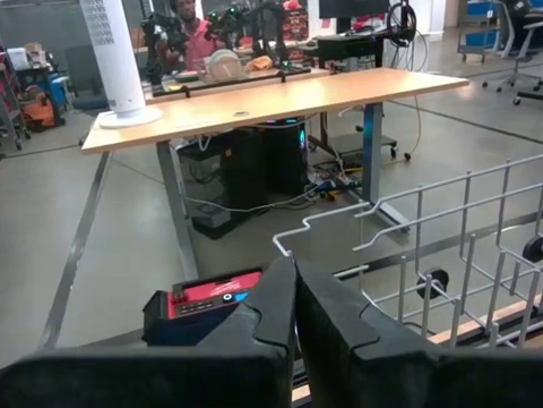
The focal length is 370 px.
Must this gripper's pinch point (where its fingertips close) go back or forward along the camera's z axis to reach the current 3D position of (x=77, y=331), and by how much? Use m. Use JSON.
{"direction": "forward", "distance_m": 1.491}

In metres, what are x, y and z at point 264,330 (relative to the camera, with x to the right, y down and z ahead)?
(-0.001, 0.022, 0.062)

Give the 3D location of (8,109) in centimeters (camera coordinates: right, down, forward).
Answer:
(-322.3, -115.8, 436.9)

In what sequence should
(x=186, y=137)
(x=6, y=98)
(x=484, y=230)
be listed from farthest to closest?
(x=6, y=98) → (x=484, y=230) → (x=186, y=137)

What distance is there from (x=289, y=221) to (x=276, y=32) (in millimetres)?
1306

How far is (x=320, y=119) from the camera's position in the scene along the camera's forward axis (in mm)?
3035

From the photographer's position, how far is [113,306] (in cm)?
173.0

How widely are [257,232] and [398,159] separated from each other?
4.827ft

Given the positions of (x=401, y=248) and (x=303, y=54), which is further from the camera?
(x=303, y=54)

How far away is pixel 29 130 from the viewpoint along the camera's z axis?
4.85 m

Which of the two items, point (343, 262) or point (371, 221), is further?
point (371, 221)

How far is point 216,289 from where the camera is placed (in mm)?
1164

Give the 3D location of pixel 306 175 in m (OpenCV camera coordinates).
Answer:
(0.239, -0.201, 2.577)

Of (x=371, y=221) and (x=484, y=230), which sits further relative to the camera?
(x=371, y=221)

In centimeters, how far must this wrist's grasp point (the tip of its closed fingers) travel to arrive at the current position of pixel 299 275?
1.8

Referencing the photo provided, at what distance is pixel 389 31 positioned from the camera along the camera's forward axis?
2469 millimetres

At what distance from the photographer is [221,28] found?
242.8 centimetres

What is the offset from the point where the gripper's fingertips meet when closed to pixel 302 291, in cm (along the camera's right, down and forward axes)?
(0.0, 0.1, -2.2)

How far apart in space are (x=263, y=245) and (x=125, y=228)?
99.9 cm

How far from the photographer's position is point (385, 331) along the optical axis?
6.3 cm

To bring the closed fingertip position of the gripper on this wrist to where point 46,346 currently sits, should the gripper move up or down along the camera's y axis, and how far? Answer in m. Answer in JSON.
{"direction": "down", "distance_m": 0.591}

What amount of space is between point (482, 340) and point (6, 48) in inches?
233.53

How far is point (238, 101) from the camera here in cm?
183.3

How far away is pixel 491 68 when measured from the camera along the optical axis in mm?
5125

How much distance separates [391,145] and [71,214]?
101.51 inches

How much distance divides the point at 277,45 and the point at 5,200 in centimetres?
258.6

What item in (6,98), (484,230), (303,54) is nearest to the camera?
(484,230)
